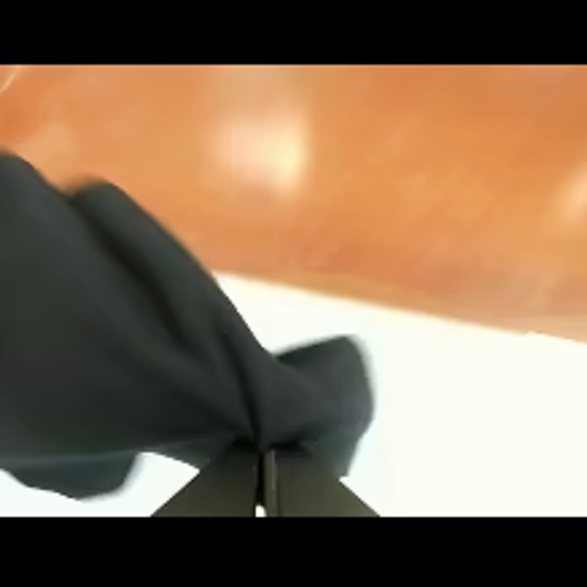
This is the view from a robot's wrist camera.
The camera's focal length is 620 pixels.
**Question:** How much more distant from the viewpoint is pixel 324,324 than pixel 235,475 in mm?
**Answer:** Around 608 millimetres

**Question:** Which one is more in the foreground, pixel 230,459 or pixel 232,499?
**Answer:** Pixel 232,499

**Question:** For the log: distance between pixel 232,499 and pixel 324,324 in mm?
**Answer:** Around 624 millimetres

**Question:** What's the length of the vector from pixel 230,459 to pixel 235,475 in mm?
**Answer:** Around 12 millimetres

